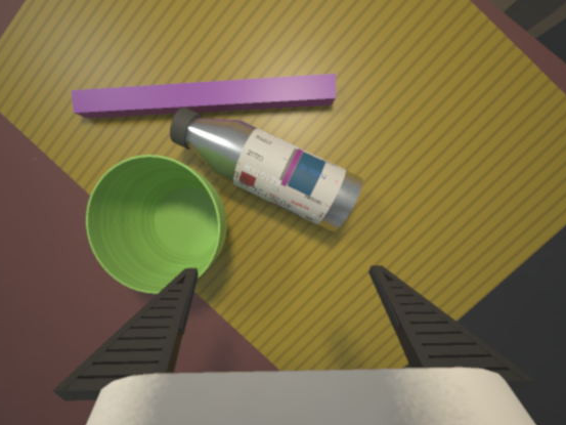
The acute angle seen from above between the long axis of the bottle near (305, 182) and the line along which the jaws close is 26°.
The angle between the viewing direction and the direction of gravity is 1°.
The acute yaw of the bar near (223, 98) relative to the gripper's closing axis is 1°.
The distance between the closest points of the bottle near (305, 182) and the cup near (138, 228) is 0.009 m.
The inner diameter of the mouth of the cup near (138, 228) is 0.095 m.
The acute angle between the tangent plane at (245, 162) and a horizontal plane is 15°.
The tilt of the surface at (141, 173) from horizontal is 81°.
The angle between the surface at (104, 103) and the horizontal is 0°.
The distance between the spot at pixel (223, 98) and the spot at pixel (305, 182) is 0.107 m.
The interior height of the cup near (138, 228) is 0.068 m.
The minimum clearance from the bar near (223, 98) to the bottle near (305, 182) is 0.008 m.
